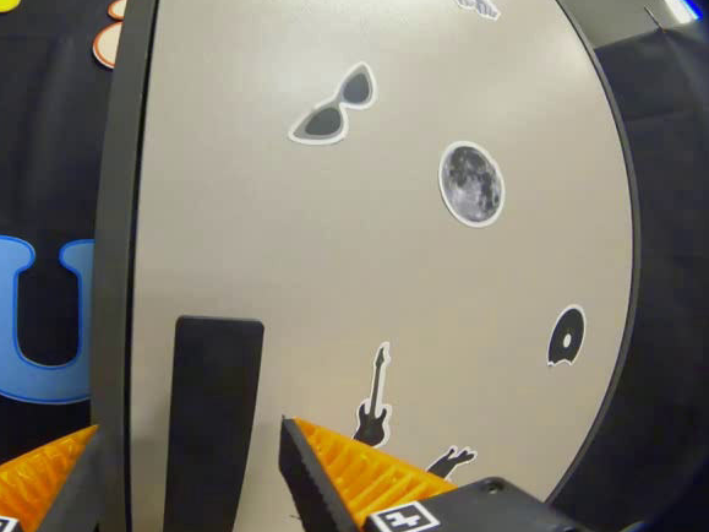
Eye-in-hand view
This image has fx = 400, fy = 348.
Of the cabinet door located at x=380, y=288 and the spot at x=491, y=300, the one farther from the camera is the spot at x=491, y=300.
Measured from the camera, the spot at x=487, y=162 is 222 millimetres away.
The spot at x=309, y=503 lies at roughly 101 millimetres from the camera.
